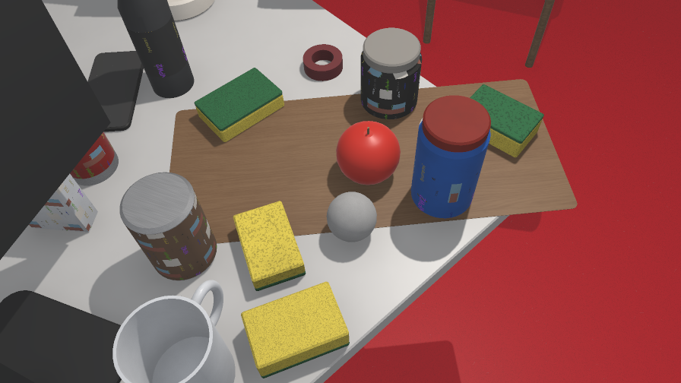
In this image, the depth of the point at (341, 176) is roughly 0.684 metres.
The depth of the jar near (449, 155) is 0.546 metres.
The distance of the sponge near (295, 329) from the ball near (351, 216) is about 0.132 metres.
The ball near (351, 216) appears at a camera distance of 0.588 metres.
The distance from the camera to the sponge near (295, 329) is 0.538 metres.
